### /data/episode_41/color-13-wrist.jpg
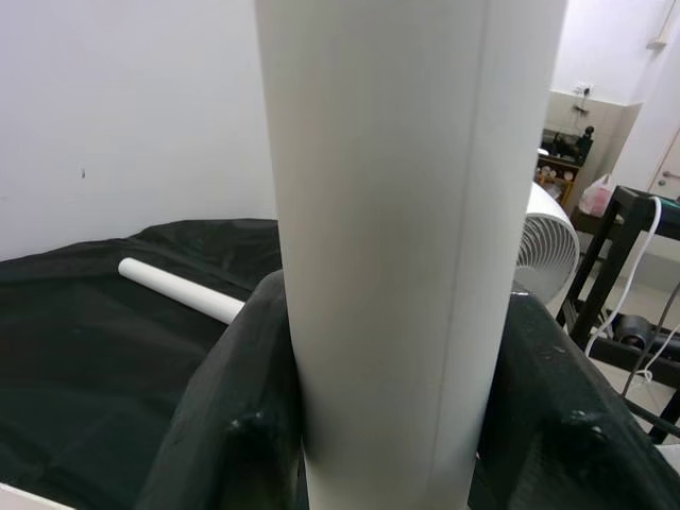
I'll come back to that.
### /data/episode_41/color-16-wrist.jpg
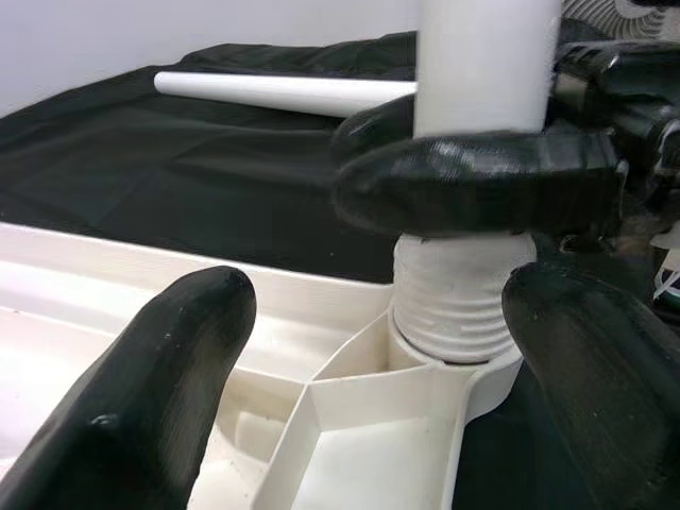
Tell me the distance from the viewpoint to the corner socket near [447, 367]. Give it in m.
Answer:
0.161
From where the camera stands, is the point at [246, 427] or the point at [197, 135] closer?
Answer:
point at [246, 427]
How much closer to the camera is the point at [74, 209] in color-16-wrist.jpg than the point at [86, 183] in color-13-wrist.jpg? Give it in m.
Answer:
0.167
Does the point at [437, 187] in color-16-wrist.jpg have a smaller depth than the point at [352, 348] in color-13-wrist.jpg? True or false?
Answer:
false
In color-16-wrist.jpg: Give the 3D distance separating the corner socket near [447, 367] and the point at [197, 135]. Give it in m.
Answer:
0.366
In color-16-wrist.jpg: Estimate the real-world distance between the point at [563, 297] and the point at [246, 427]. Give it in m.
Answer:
0.143
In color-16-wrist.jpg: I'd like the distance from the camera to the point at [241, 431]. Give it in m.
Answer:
0.178
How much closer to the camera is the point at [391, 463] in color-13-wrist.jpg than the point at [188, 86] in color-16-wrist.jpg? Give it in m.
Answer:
0.436
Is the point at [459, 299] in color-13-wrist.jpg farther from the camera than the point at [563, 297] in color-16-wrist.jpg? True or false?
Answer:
false
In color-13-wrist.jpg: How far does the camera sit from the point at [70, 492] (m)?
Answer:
0.313
